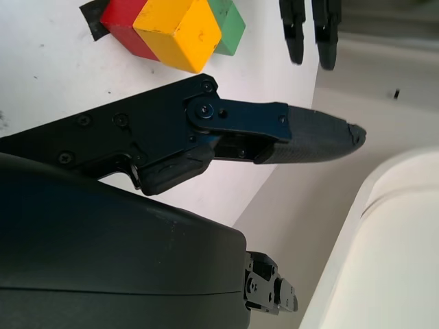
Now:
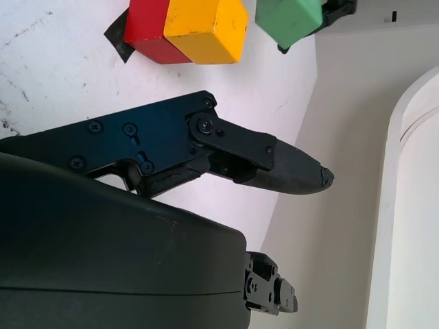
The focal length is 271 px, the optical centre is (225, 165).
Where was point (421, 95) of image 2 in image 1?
[396, 170]
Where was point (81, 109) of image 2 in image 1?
[31, 67]
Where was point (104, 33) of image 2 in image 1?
[80, 7]
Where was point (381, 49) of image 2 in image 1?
[374, 118]
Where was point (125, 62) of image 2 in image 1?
[95, 40]
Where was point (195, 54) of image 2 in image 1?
[160, 54]
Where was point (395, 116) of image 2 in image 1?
[367, 182]
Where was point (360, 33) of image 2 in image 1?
[360, 99]
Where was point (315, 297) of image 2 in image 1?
out of view
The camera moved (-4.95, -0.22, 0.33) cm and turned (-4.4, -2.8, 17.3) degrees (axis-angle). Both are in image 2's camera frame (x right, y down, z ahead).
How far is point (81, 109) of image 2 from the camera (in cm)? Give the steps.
Match in image 1: (31, 67)
Lens distortion: small
With the camera's turn undone = (31, 67) rotated by (4.4, 2.8, -17.3) degrees = (23, 107)
Parallax in x = 23 - 81 = -58 px
Pixels from centre = 23 - 225 = -202 px
Depth = (focal length · move right - pixels from centre · move ahead) / parallax = (271 · (-4.95) - (-202) · 0.33) / (-58) = (-1341.45 - (-66.66)) / (-58) = -1274.79 / (-58) = 22.0 cm
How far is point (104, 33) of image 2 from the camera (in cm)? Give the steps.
Match in image 1: (80, 7)
Lens distortion: small
With the camera's turn undone = (80, 7) rotated by (4.4, 2.8, -17.3) degrees = (47, 33)
Parallax in x = 47 - 104 = -57 px
Pixels from centre = 47 - 225 = -178 px
Depth = (focal length · move right - pixels from centre · move ahead) / parallax = (271 · (-4.95) - (-178) · 0.33) / (-57) = (-1341.45 - (-58.74)) / (-57) = -1282.71 / (-57) = 22.5 cm
